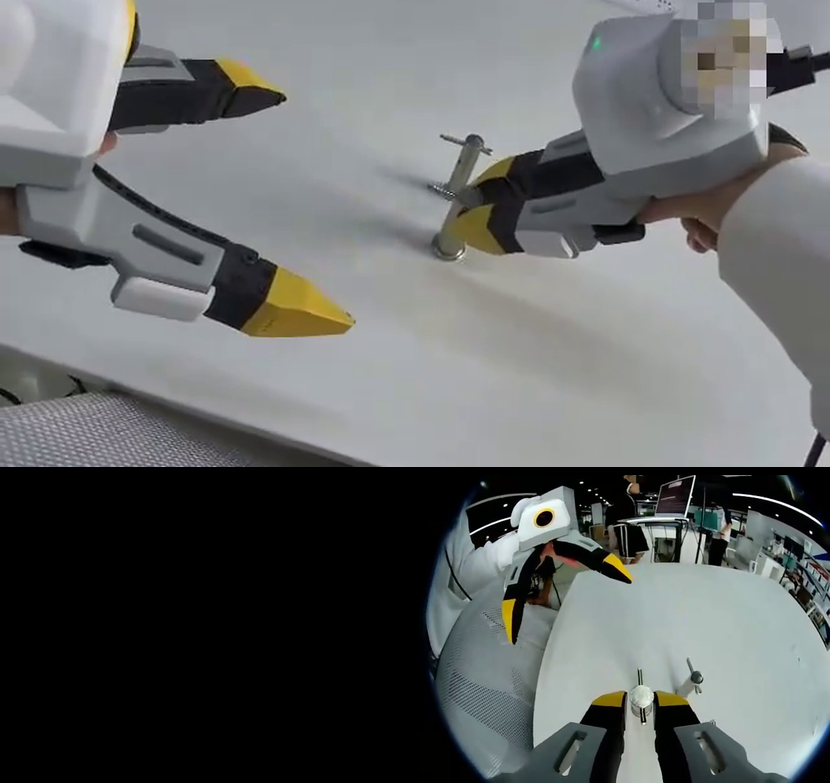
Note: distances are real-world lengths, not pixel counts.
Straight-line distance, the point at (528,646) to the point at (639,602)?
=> 24.1 cm
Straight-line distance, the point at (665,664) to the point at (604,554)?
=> 17.3 cm
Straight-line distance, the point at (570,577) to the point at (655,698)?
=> 276.7 cm
